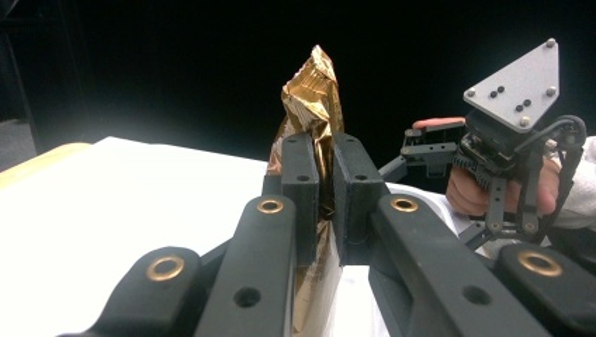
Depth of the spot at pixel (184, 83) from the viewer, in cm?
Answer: About 119.2 centimeters
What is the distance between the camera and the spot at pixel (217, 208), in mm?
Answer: About 342 millimeters
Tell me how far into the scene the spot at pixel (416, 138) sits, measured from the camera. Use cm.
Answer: About 32.0 centimeters
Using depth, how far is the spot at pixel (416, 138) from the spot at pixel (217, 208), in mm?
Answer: About 230 millimeters
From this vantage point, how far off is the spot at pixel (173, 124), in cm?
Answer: About 128.3 centimeters
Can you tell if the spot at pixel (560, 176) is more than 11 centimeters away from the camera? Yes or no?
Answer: Yes
